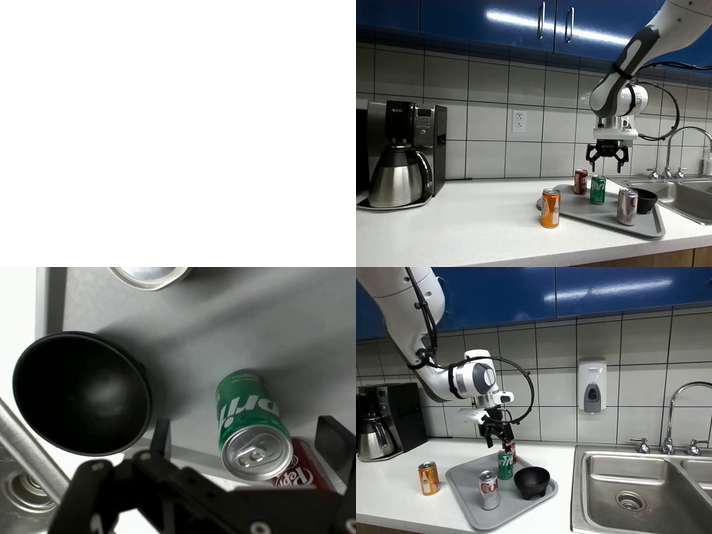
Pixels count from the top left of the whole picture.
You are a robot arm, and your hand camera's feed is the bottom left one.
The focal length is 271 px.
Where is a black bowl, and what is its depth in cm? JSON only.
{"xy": [80, 393], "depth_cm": 28.3}
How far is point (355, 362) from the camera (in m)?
0.280
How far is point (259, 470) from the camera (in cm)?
21.4
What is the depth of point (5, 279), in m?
0.257
